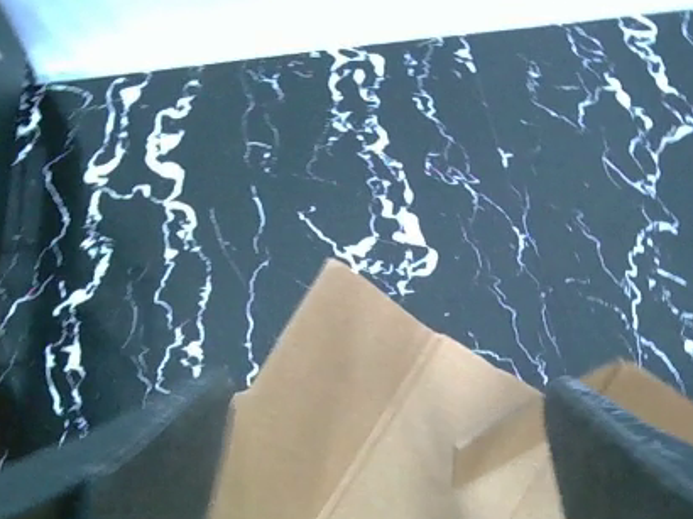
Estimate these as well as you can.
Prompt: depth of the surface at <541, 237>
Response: I'd estimate 37.7 centimeters.

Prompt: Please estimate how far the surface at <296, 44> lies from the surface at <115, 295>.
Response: That's roughly 23.8 centimeters.

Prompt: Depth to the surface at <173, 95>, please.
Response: That's 48.3 centimeters.

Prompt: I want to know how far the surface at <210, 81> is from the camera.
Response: 48.9 centimeters or so.

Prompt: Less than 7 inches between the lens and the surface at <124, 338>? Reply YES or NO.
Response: NO

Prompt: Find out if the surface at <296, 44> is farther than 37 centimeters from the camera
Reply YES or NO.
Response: YES

